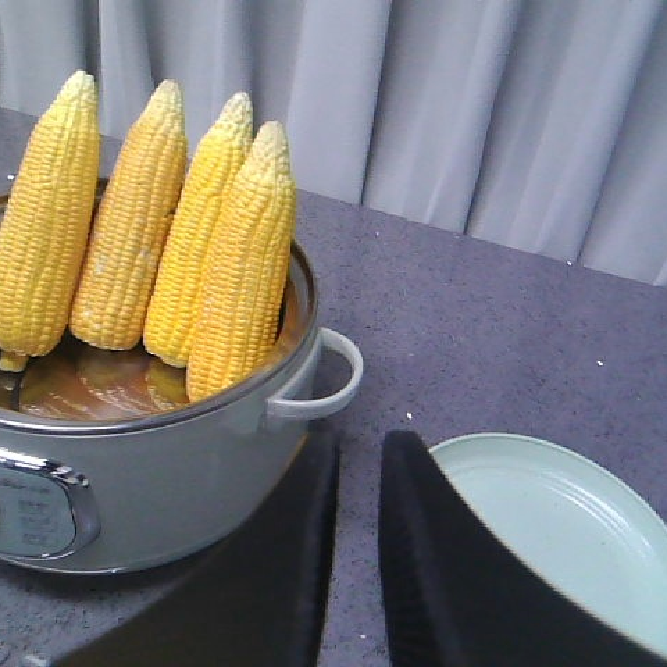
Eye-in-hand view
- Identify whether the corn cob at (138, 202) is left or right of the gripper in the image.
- left
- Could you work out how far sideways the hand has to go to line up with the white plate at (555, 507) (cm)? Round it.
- 13 cm right
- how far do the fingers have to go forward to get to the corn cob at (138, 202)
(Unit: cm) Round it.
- 33 cm
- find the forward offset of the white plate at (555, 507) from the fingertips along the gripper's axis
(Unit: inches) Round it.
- 11 in
